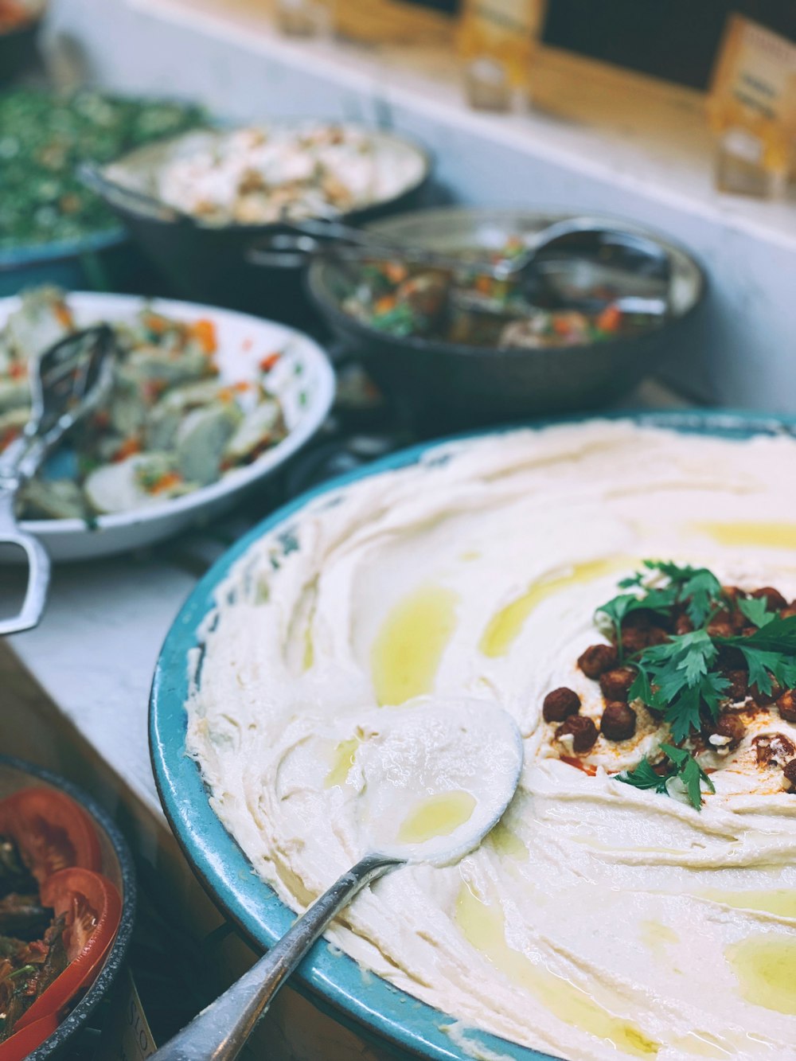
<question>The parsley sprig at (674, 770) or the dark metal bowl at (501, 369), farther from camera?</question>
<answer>dark metal bowl</answer>
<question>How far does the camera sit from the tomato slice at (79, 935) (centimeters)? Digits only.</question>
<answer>58.7</answer>
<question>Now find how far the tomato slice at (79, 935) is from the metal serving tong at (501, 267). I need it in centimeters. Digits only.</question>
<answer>43.4</answer>
